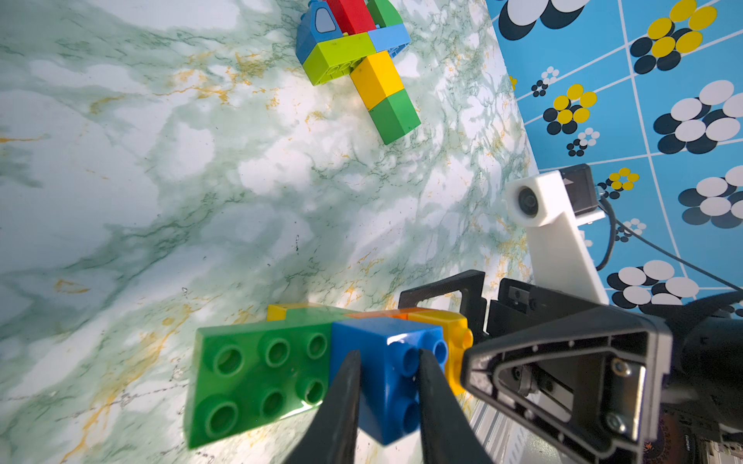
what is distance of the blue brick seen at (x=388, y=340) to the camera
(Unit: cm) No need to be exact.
Roughly 9 centimetres from the viewpoint.
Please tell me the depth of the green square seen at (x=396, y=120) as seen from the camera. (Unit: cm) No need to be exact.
It's roughly 26 centimetres from the lens.
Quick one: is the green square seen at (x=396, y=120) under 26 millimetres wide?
No.
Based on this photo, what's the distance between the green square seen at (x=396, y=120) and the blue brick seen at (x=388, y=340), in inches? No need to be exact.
They're about 8 inches apart.
